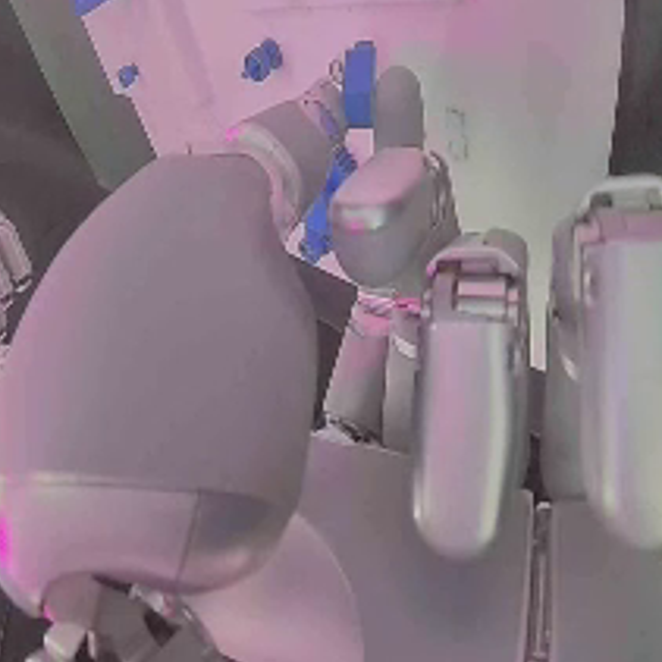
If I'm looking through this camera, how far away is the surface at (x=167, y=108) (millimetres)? Around 296 mm.
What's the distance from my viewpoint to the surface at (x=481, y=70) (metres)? Looks like 0.13 m.
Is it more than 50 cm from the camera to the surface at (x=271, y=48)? No
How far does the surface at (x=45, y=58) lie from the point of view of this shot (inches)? It's about 18 in away.
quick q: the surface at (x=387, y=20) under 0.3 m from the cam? Yes
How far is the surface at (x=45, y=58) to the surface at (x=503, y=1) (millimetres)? The distance is about 628 mm.
